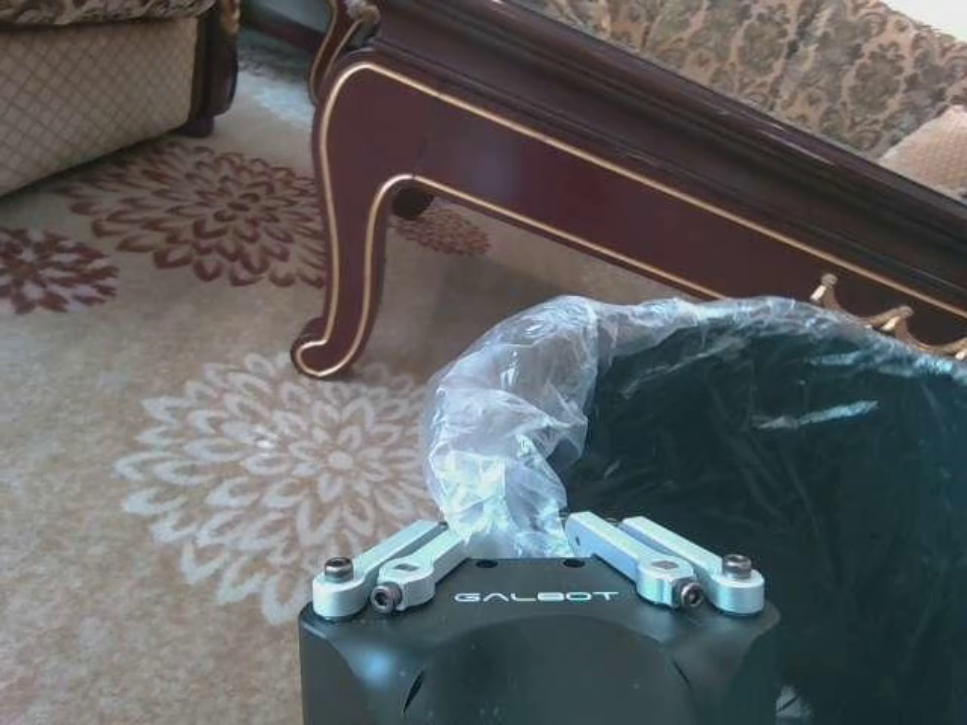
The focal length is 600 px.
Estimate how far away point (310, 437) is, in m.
0.726
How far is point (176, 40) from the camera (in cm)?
108.0
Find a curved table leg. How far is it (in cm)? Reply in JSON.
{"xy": [355, 259], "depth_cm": 72.1}
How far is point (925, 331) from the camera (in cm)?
73.2
